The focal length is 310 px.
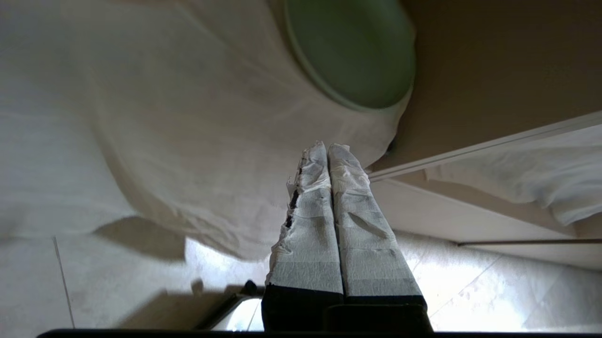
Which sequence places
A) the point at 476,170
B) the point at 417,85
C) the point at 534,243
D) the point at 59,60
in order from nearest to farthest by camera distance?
the point at 59,60, the point at 417,85, the point at 476,170, the point at 534,243

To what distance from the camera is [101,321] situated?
1.827ft

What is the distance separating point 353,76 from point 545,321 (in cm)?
179.6

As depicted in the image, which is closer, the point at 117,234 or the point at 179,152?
the point at 179,152

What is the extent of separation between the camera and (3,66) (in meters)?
0.213

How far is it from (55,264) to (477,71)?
72.4 cm

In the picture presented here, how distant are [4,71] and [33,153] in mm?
88

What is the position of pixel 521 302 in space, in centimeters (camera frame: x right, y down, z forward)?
(100.1, 60.1, 138.5)

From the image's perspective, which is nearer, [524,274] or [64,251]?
[64,251]

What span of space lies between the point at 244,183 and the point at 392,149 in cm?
21.1

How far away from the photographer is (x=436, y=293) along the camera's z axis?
1083 millimetres

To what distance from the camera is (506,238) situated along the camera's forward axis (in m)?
0.989

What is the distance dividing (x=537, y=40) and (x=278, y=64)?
0.266 meters

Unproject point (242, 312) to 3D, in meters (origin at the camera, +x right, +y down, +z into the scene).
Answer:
(-0.091, 0.213, 0.460)

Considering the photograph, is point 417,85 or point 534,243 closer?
point 417,85

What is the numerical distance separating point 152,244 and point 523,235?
1010mm

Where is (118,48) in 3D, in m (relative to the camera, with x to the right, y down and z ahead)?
(-0.145, -0.097, 0.239)

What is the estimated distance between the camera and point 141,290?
0.601 metres

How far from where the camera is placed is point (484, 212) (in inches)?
26.01

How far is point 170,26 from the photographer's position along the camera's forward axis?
0.245 m

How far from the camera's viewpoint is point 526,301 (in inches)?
55.44

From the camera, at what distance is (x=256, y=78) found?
11.38 inches

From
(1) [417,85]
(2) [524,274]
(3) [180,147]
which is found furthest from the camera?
(2) [524,274]
